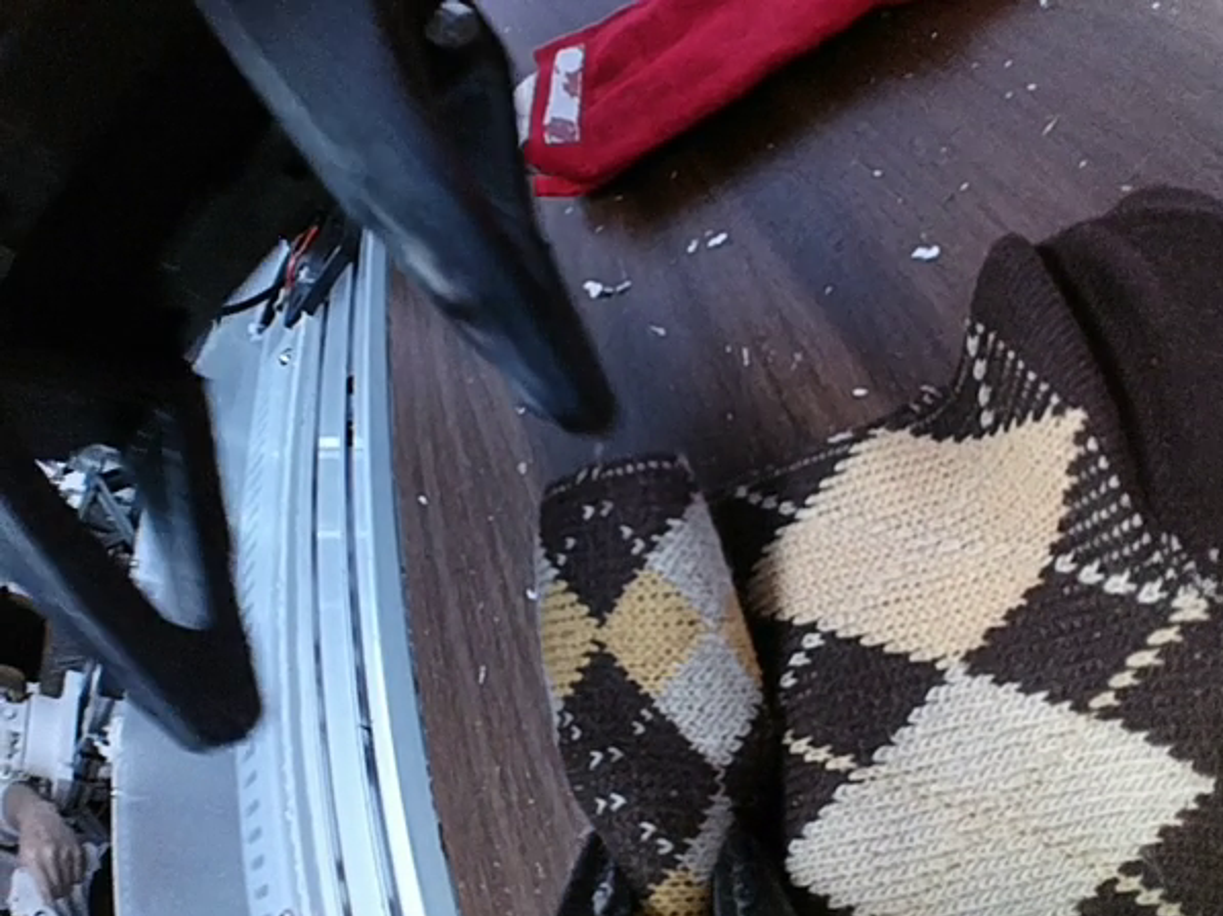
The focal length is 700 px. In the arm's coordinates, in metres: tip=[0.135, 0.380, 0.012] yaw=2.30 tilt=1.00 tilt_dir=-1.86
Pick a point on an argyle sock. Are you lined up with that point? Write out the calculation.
Argyle sock: pixel (984, 679)
Going straight down, the gripper lands at: (719, 852)
Gap right in the image ≈ 0.047 m
Gap up in the image ≈ 0.022 m
Image right, in the arm's axes = (cos(yaw), sin(yaw)) = (cos(2.30), sin(2.30)) = (-0.666, 0.746)
Image up, in the arm's axes = (-sin(yaw), cos(yaw)) = (-0.746, -0.666)
Move = gap right · image right + gap up · image up = 0.047 · (-0.666, 0.746) + 0.022 · (-0.746, -0.666) = (-0.048, 0.020) m
Target = tip + move = (0.135, 0.380) + (-0.048, 0.020) = (0.087, 0.400) m
Length of the move = √((-0.048)² + 0.020²) = 0.052 m
Lined up (within 0.02 m)? 0.052 ≥ 0.02, so no
